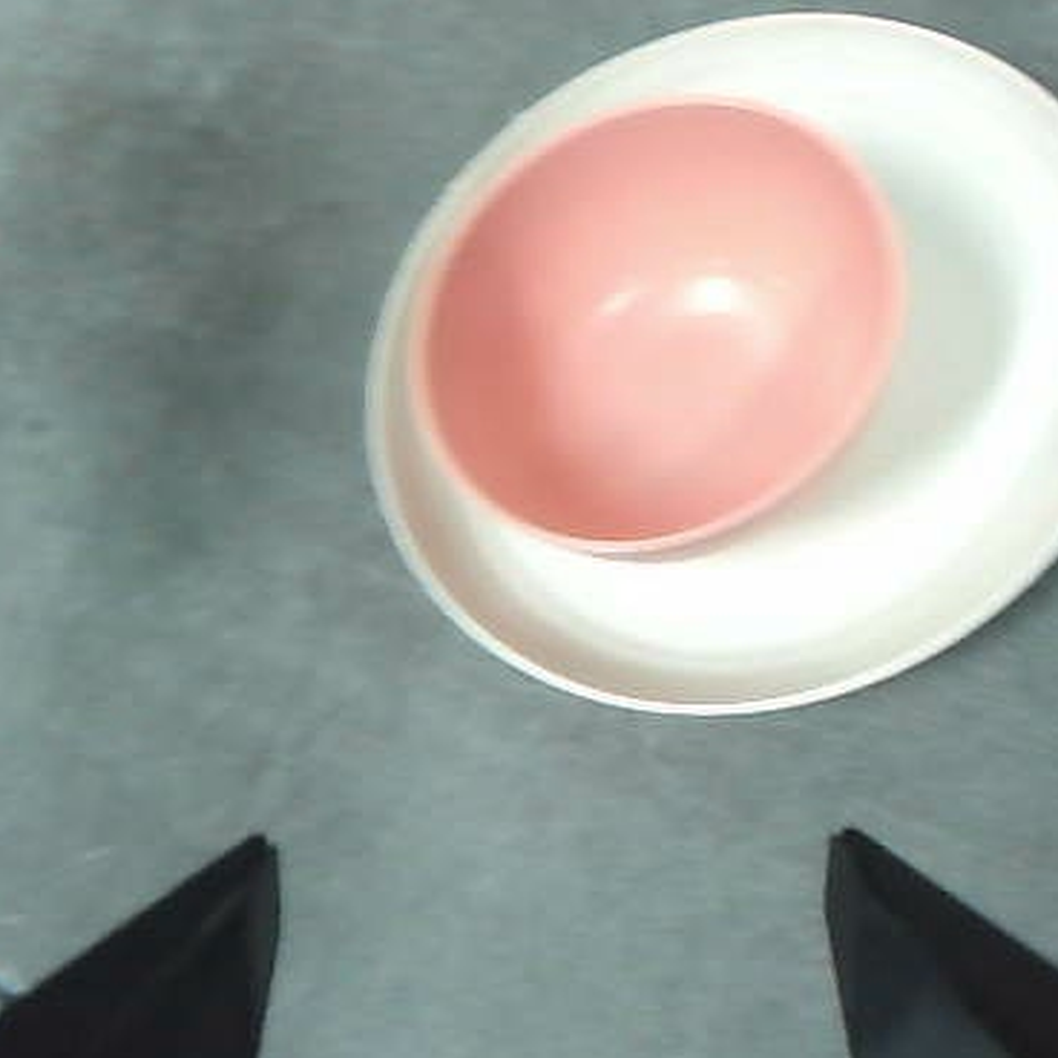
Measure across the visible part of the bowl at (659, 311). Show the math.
Real span ~ 12.1 cm
Opposite edges: (431, 439), (886, 211)
Apparent span = sqrt((886 - 431)**2 + (439 - 211)**2) = 509 px
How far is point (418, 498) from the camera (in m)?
0.36
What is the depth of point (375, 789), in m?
0.35
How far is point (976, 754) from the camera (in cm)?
30.9
